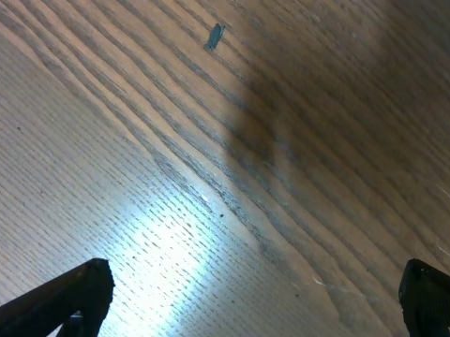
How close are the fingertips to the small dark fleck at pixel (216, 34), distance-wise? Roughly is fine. Something like 13 centimeters.
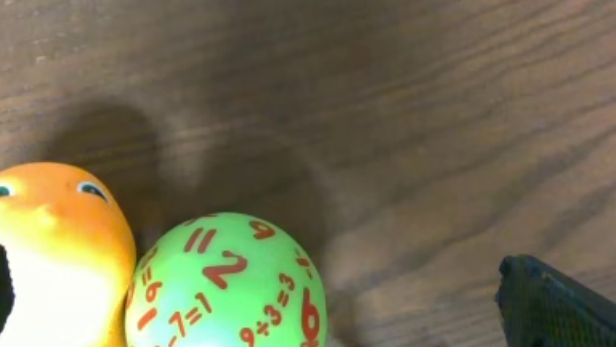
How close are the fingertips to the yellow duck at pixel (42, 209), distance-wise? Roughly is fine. Something like 9 centimeters.
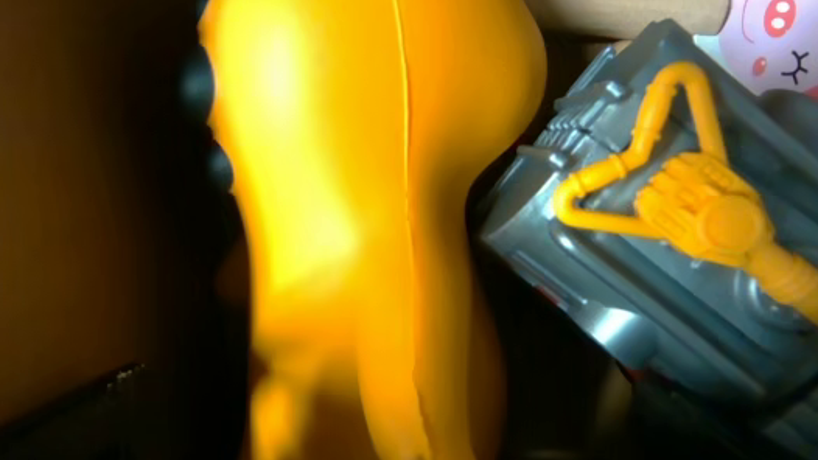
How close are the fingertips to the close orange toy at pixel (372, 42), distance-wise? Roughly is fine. Something like 7 centimeters.
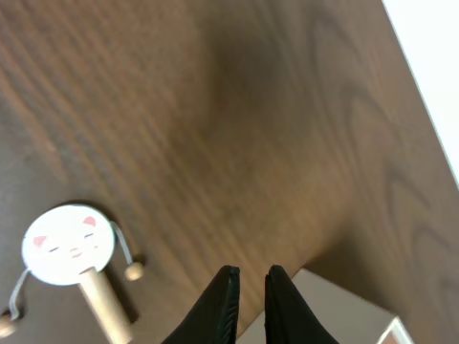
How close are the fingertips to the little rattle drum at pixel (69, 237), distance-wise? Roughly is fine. Something like 15 centimeters.
